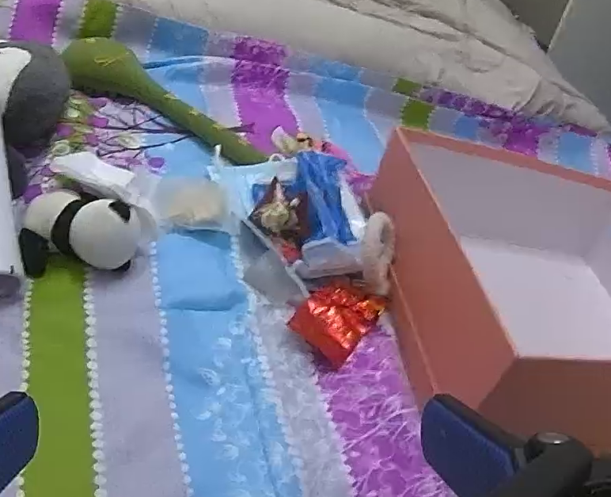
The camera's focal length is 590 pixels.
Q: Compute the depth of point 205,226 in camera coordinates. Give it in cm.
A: 54.0 cm
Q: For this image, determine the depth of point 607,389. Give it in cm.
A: 39.4 cm
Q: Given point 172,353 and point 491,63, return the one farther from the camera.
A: Point 491,63
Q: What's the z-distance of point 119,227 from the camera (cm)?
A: 45.0 cm
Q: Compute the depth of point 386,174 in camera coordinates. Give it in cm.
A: 58.4 cm
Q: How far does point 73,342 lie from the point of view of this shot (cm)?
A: 40.7 cm
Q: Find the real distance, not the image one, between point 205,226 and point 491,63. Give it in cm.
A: 77.1 cm
